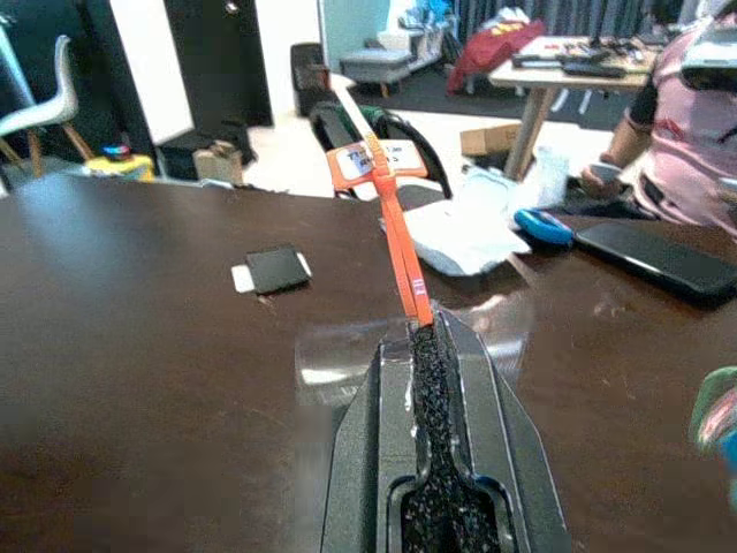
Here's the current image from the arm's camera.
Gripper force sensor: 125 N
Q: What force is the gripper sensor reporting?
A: The gripper force sensor is reporting 125 N.
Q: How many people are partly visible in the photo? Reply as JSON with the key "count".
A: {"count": 1}
Q: Can you tell how far the spot @ (390, 226) is from the camera? Tell me briefly.
A: 11.6 centimeters from the camera.
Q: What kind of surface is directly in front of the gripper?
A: It is a dark brown tabletop.
Q: Let me know whether the surface at (469, 491) is farther from the camera than 4 centimeters.
A: Yes
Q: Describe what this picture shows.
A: A dark gripper holds an orange strip with a label over a brown table with a few small items on it, while a person in a pink top and some furniture are visible in the room beyond.
